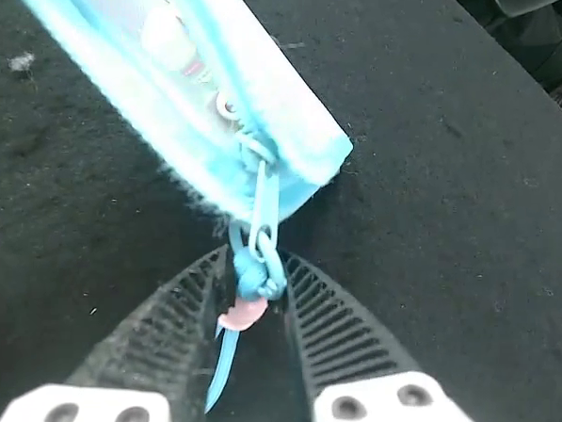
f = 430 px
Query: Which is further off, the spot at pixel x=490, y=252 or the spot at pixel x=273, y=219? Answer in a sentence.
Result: Out of the spot at pixel x=490, y=252 and the spot at pixel x=273, y=219, the one further from the camera is the spot at pixel x=490, y=252.
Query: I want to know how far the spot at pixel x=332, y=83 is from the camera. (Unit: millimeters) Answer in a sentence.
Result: The spot at pixel x=332, y=83 lies at roughly 307 mm from the camera.
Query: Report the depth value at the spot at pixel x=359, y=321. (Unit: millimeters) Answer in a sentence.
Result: Measured from the camera, the spot at pixel x=359, y=321 is 101 mm away.
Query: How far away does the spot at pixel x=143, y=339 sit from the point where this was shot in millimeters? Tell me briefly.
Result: The spot at pixel x=143, y=339 sits 92 mm from the camera.
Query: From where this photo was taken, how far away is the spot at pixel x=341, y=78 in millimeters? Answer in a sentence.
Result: Along the camera's viewing axis, the spot at pixel x=341, y=78 is 311 mm out.
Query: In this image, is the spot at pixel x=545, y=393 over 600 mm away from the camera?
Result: nope
